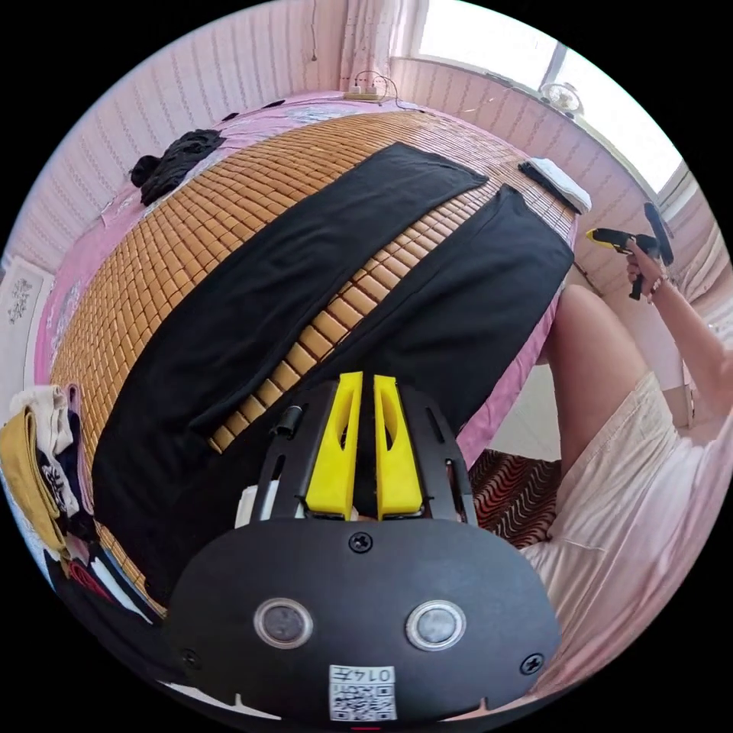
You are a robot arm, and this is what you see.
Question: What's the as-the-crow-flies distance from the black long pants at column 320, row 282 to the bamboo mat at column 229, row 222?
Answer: roughly 9.5 inches

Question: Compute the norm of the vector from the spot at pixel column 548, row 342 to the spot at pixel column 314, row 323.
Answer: roughly 16.9 inches

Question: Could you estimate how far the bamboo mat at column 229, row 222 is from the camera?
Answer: roughly 10.6 inches

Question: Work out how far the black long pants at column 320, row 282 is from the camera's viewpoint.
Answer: roughly 9.4 inches

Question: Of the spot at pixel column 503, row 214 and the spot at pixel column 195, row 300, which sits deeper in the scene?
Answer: the spot at pixel column 503, row 214

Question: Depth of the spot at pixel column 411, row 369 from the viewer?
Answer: roughly 8.6 inches

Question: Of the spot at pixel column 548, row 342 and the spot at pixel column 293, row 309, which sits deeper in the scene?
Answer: the spot at pixel column 548, row 342

